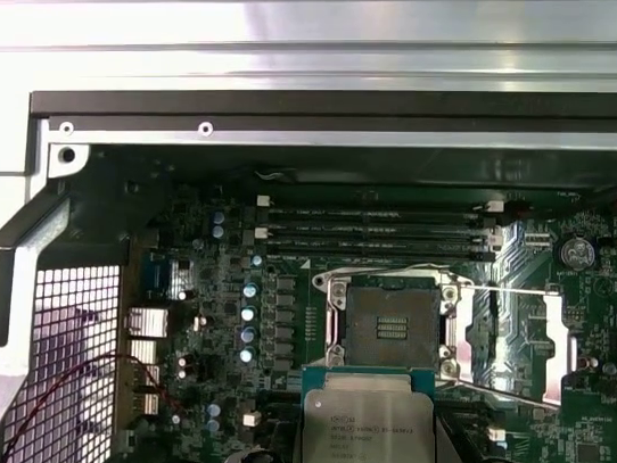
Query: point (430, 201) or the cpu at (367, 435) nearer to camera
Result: the cpu at (367, 435)
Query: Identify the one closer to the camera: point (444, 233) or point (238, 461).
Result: point (238, 461)
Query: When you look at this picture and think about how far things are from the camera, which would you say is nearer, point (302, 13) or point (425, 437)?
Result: point (425, 437)
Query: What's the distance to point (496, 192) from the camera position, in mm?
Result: approx. 281 millimetres
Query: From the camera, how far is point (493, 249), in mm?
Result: approx. 282 millimetres
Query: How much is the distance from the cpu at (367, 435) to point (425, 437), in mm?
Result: approx. 18 millimetres
